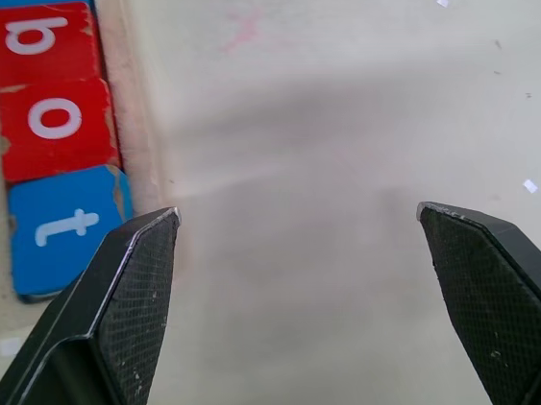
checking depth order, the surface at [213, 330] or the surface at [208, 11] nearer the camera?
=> surface at [213, 330]
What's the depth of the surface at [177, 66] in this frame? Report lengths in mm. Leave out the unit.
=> 135
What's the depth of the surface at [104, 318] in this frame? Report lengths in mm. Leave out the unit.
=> 58
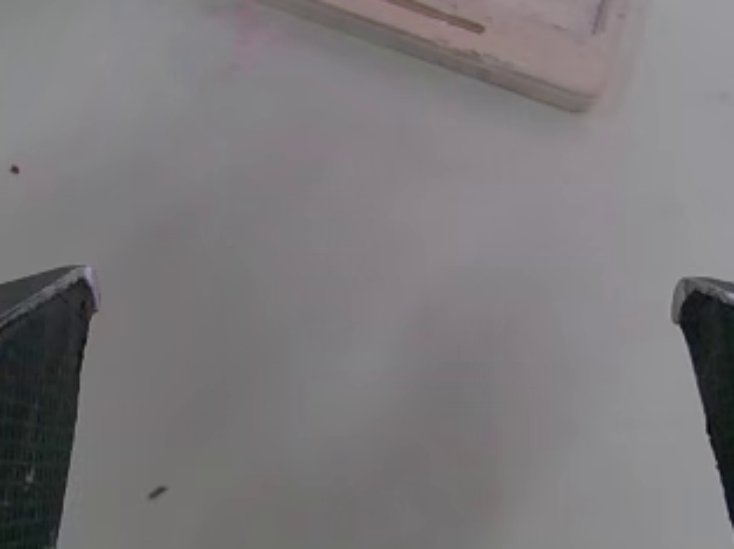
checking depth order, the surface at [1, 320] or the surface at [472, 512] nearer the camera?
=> surface at [1, 320]
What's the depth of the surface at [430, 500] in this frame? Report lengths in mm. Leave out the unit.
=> 170
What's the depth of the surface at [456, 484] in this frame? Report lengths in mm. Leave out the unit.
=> 171
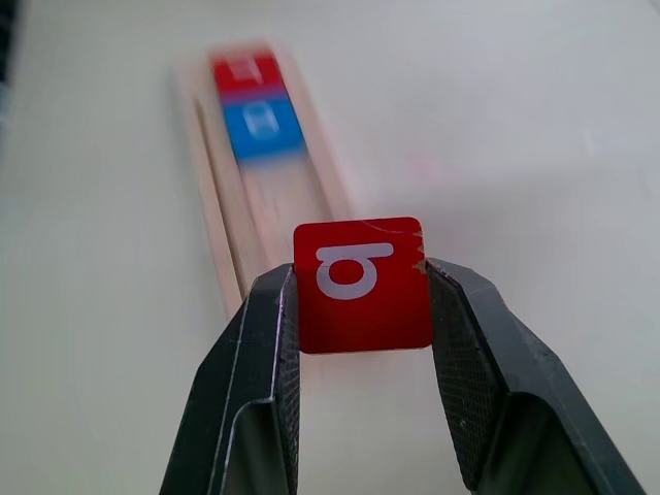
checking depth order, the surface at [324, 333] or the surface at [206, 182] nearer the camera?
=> surface at [324, 333]
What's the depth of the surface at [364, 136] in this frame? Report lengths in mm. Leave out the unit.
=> 199
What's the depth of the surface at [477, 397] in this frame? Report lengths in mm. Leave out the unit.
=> 63
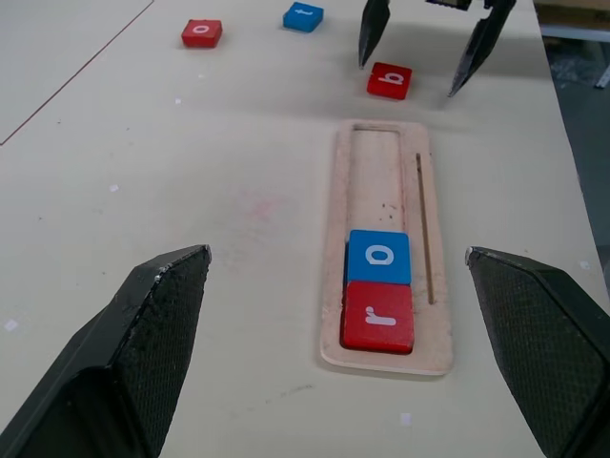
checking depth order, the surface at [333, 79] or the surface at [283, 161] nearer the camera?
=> surface at [283, 161]
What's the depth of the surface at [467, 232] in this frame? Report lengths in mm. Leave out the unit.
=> 205
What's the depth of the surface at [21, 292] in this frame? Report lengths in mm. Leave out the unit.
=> 184
